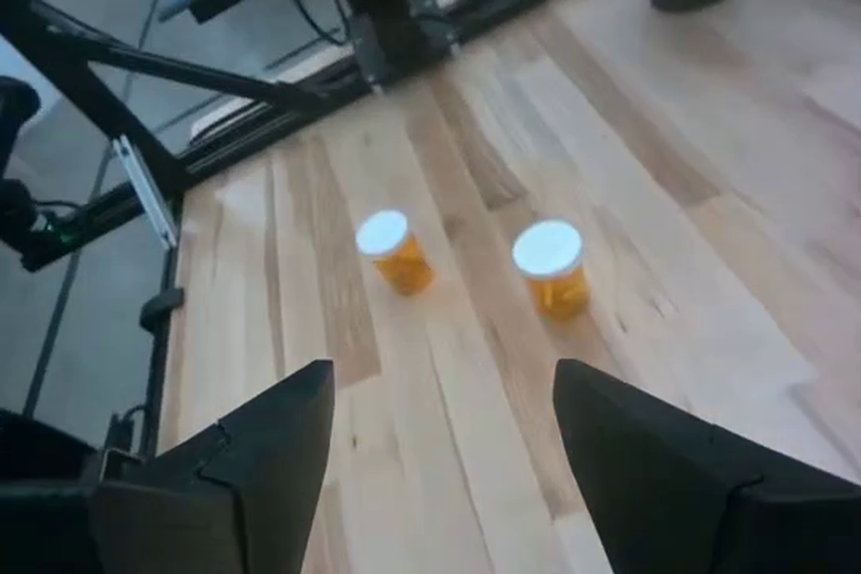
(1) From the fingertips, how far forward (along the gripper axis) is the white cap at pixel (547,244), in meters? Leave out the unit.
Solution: 0.239
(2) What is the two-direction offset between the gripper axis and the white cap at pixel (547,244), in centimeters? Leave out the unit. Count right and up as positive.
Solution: (+9.1, -3.7)
